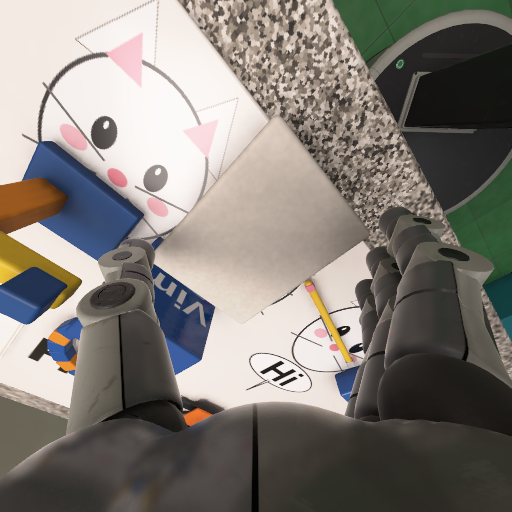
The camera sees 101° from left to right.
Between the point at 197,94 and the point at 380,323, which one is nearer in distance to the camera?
the point at 380,323

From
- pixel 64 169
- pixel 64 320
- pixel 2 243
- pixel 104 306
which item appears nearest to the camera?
pixel 104 306

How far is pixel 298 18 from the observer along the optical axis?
0.20 m

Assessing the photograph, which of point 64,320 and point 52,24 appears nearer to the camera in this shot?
point 52,24

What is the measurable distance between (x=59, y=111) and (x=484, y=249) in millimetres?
1750

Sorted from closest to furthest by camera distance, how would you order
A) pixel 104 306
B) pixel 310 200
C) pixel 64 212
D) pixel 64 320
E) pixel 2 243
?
pixel 104 306 → pixel 310 200 → pixel 2 243 → pixel 64 212 → pixel 64 320

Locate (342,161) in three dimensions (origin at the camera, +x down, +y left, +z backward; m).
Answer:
(-0.121, -0.111, -0.268)

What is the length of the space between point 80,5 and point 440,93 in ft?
2.32

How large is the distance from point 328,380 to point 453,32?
0.95 m

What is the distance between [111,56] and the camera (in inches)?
8.47

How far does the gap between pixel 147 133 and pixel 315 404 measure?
2.279ft

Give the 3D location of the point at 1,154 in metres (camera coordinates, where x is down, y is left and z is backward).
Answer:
(-0.128, 0.322, -0.264)

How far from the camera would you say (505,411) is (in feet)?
0.11

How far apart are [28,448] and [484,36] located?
9.158 feet

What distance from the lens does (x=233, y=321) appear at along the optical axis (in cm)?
40.8

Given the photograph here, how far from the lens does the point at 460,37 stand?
1.801 ft

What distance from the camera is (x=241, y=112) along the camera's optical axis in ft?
0.78

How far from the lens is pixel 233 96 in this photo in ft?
0.76

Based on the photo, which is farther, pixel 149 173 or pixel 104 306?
pixel 149 173

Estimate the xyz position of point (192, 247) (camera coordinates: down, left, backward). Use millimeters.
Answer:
(-7, 55, -182)

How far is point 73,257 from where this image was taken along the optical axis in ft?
1.11

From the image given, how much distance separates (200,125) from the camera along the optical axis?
0.802 feet

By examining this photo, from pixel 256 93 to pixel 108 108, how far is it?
0.17 metres
